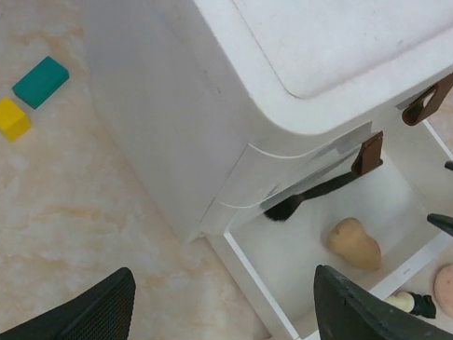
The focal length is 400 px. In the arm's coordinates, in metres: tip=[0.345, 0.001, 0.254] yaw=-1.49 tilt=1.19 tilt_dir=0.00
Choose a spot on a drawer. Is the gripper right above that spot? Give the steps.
Drawer: pixel (270, 251)
Going straight down, the gripper lands at: (170, 322)
Gap right in the picture ≈ 0.094 m
Gap up in the picture ≈ 0.070 m
Picture right, in the arm's axes = (cos(yaw), sin(yaw)) = (cos(-1.49), sin(-1.49)) = (0.081, -0.997)
Picture up, in the arm's axes = (-sin(yaw), cos(yaw)) = (0.997, 0.081)
Move = gap right × picture right + gap up × picture up = 0.094 × (0.081, -0.997) + 0.070 × (0.997, 0.081) = (0.077, -0.088) m
New position = tip + move = (0.345, 0.001) + (0.077, -0.088) = (0.422, -0.087) m
Distance to move = √(0.077² + (-0.088)²) = 0.117 m
Lined up (within 0.02 m)? 0.117 ≥ 0.02, so no
